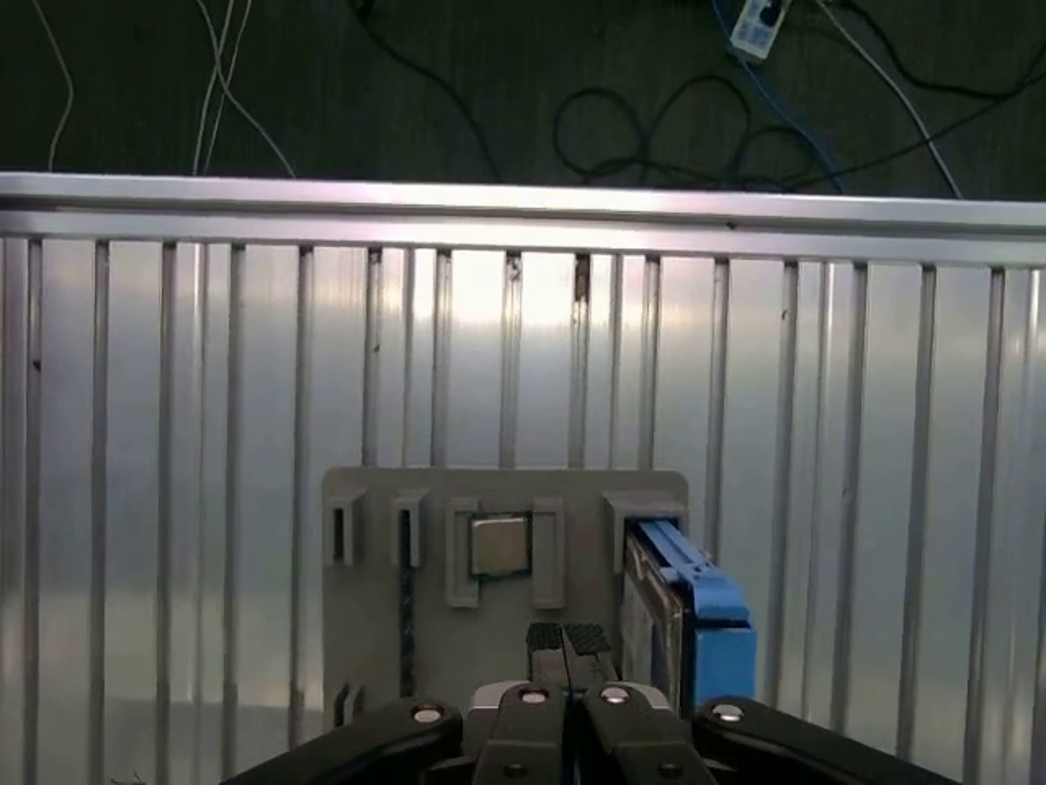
If this image were rotated a full 360 degrees, on which side of the small square chip @ (500, 545) would the disk be, left or right?
1. left 2. right

2

Would moving the gripper rightward in the image take it from the small square chip @ (500, 545) toward the disk?
1. no 2. yes

2

For which would a laser rangefinder at the camera measure a shorter light flight time: the small square chip @ (500, 545) or the disk?
1. the disk 2. the small square chip

1

Would the small square chip @ (500, 545) need a longer hook than the disk to pull it in to the camera?
1. yes 2. no

1

